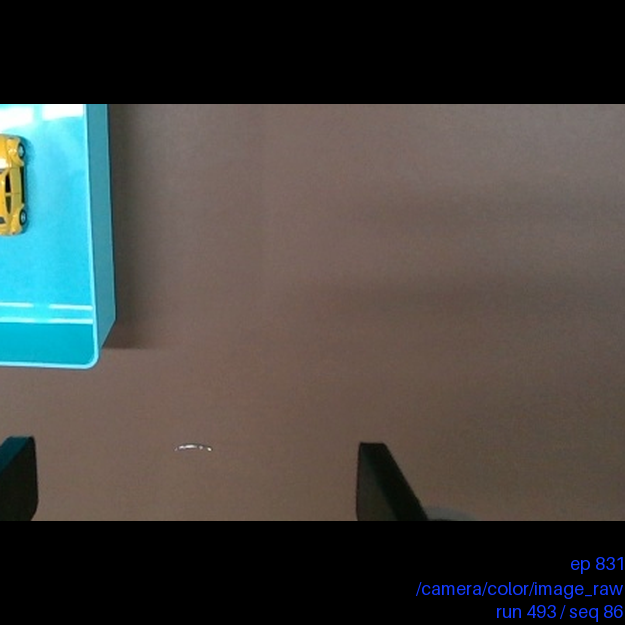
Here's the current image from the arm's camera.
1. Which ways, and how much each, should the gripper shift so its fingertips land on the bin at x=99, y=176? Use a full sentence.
Relative to the jaws and in their own frame, the bin at x=99, y=176 is 11.9cm left, 11.6cm up and 37.3cm forward.
